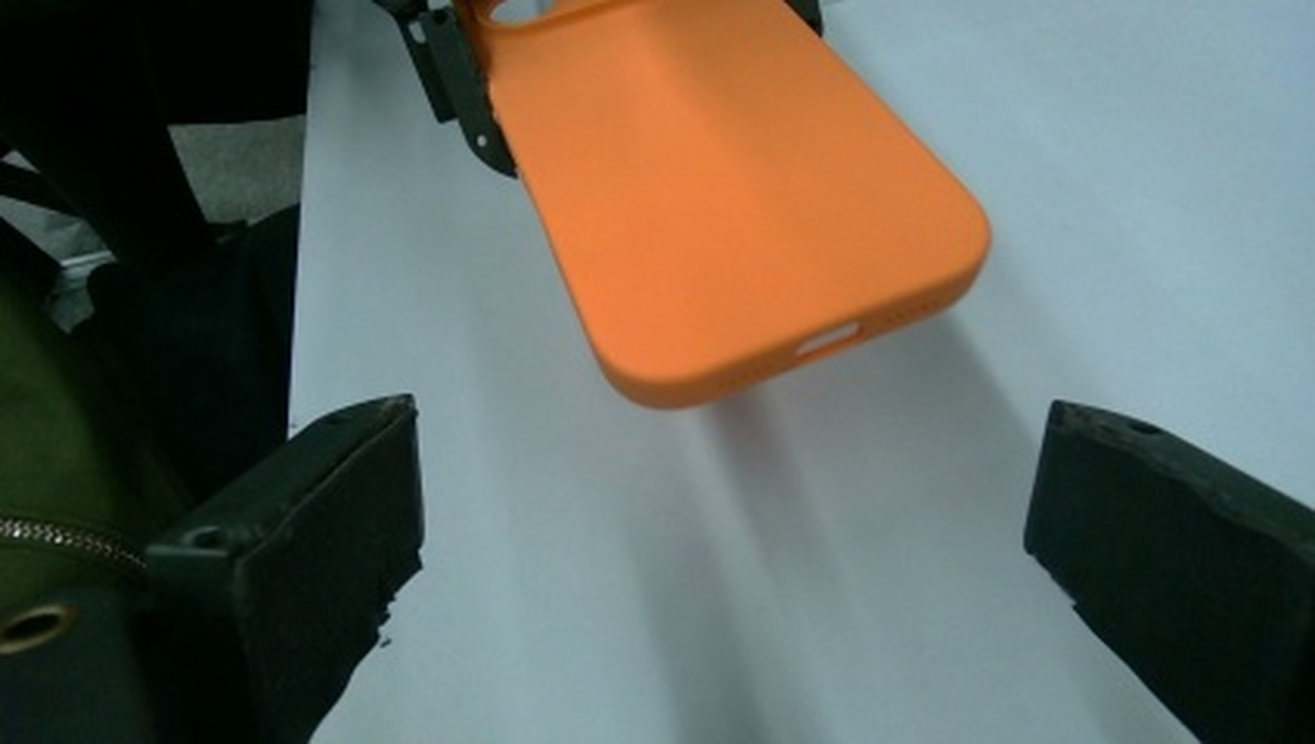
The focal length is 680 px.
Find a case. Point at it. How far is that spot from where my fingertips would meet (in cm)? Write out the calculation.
Where the fingertips would meet: pixel (710, 411), depth ≈ 11.2 cm
Case: pixel (727, 199), depth ≈ 13.7 cm
Ahead = object depth − fingertip depth = 13.7 − 11.2 = 2.5 cm
Right of the fingertips ≈ 0.6 cm
Down from the fingertips ≈ -4.1 cm
Total distance = √(ahead² + right² + down²) = √(2.5² + 0.6² + (-4.1)²) = 4.8 cm
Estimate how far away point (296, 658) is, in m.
0.06
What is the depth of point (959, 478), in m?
0.18
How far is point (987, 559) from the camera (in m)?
0.17
